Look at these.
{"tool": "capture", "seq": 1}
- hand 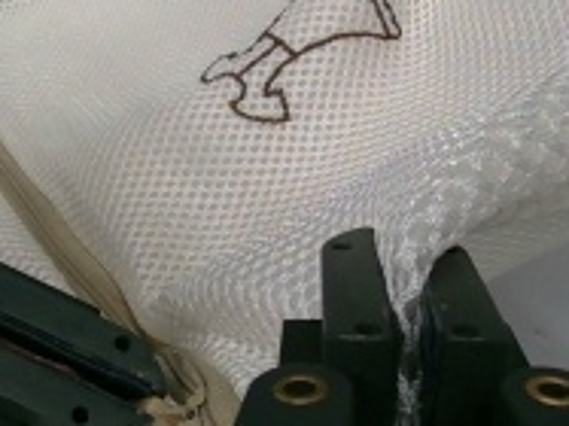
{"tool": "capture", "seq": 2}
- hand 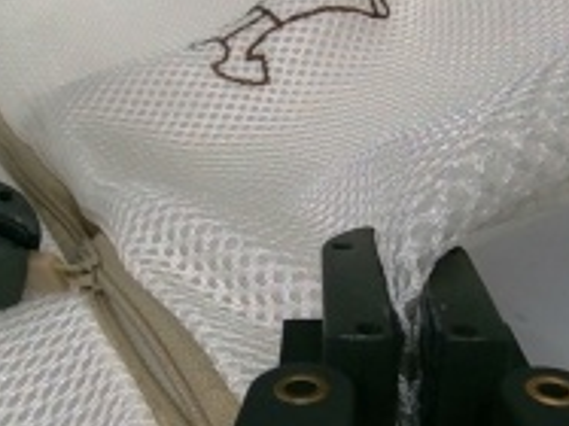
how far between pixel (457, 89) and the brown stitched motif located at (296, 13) 6.9 centimeters
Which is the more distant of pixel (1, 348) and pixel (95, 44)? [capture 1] Pixel (95, 44)
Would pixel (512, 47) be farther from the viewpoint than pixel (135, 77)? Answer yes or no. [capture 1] No
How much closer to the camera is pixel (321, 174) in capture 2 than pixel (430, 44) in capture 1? 4.0 centimeters
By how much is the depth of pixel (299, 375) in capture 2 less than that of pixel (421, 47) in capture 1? 17.9 centimeters
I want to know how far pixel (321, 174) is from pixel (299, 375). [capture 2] 14.1 centimeters
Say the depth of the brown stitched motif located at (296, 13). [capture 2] 24.8 centimeters
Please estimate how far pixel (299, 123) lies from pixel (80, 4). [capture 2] 13.7 centimeters
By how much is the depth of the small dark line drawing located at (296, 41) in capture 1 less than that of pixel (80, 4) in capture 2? 5.4 centimeters
